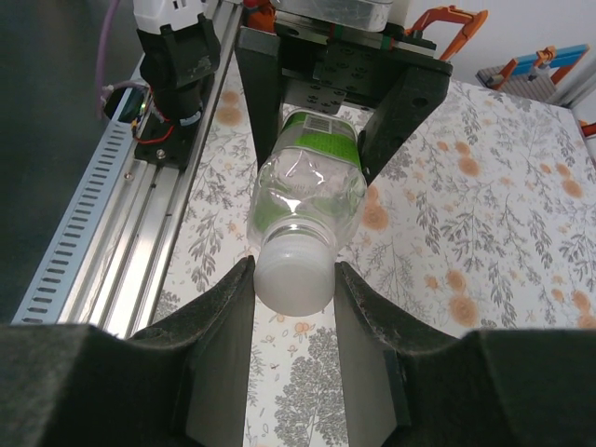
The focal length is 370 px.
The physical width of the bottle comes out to 2.2 inches.
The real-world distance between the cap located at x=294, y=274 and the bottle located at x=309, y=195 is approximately 1.8 inches.
